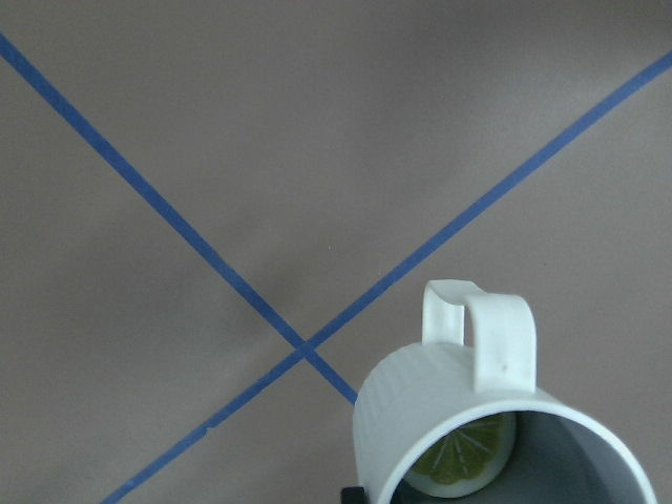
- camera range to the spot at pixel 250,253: 35.0 centimeters
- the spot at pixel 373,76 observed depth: 32.3 centimeters
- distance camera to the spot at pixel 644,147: 35.9 centimeters
